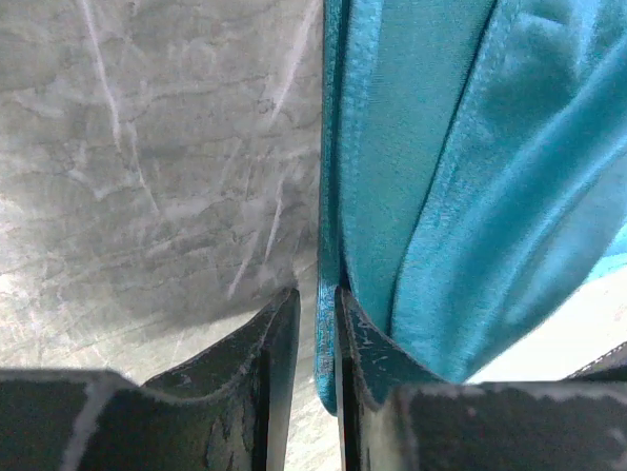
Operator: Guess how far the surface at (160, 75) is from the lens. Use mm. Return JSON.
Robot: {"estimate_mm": 92}
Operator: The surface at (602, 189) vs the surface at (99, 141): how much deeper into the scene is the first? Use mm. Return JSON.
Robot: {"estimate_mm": 117}
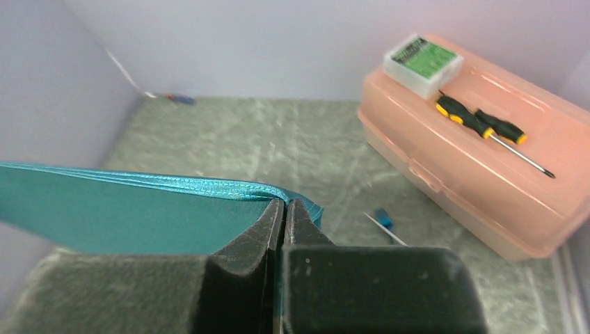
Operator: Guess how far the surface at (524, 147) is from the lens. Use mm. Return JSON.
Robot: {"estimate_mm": 444}
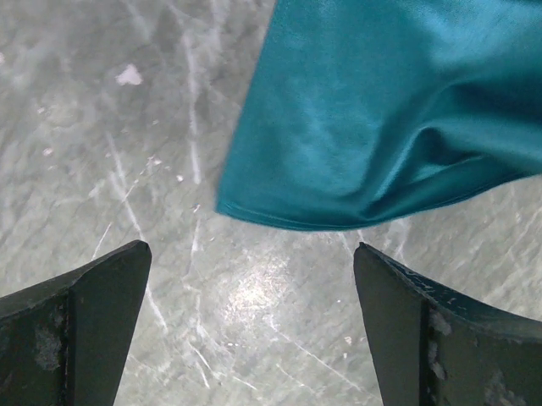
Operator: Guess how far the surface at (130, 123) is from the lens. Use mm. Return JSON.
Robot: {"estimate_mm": 204}
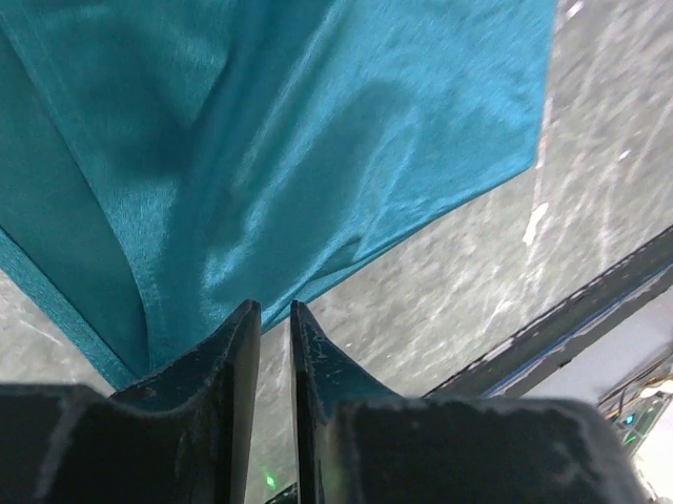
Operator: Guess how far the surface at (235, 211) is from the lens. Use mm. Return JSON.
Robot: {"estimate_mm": 174}
